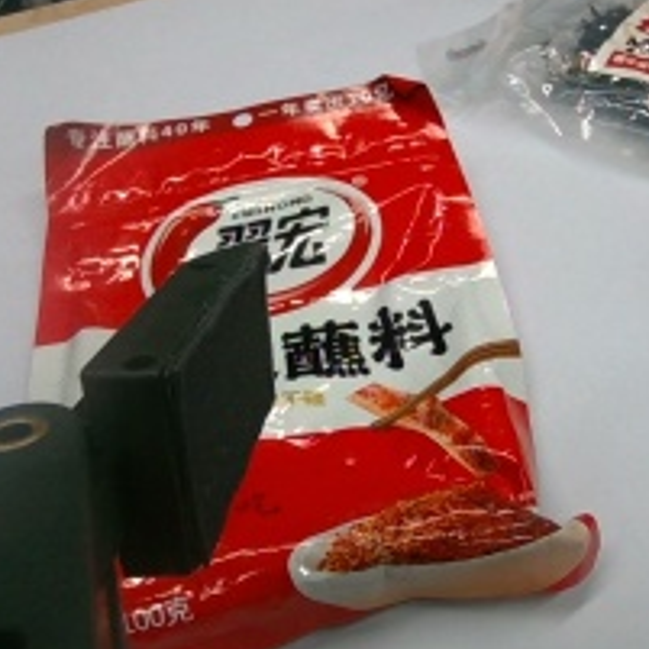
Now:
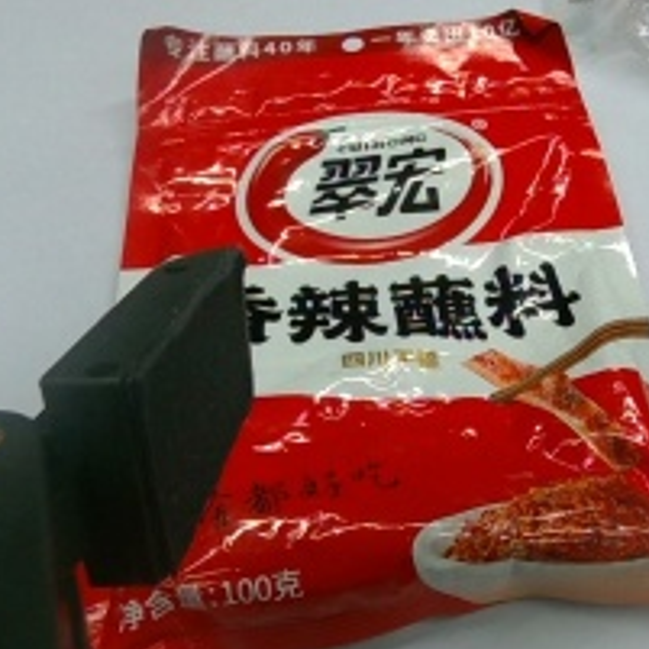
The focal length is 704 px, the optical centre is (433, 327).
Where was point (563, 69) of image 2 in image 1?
[435, 123]
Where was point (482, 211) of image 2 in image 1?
[364, 259]
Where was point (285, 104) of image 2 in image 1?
[183, 181]
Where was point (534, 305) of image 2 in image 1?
[412, 338]
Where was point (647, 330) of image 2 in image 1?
[513, 350]
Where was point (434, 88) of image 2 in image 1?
[318, 153]
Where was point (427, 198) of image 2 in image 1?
[314, 252]
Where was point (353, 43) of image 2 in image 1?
[243, 119]
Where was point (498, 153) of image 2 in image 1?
[378, 205]
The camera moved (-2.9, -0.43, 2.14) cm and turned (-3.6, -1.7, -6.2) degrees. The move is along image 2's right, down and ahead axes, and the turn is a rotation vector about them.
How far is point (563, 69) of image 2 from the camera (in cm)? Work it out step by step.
In image 1: (435, 123)
Lens distortion: small
Without the rotation = (435, 123) rotated by (3.6, 1.7, 6.2) degrees = (481, 77)
Disparity in x = 481 − 563 = -82 px
Pixels from centre = 481 − 433 = 48 px
Depth = (focal length × move right − pixels from centre × move ahead) / disparity = (704 × (-2.9) − 48 × 2.14) / (-82) = (-2041.6 − 102.72) / (-82) = -2144.32 / (-82) = 26.2 cm
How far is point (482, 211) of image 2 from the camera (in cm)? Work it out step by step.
In image 1: (364, 259)
Lens distortion: small
Without the rotation = (364, 259) rotated by (3.6, 1.7, 6.2) degrees = (395, 208)
Disparity in x = 395 − 482 = -87 px
Pixels from centre = 395 − 433 = -38 px
Depth = (focal length × move right − pixels from centre × move ahead) / disparity = (704 × (-2.9) − (-38) × 2.14) / (-87) = (-2041.6 − (-81.32)) / (-87) = -1960.28 / (-87) = 22.5 cm
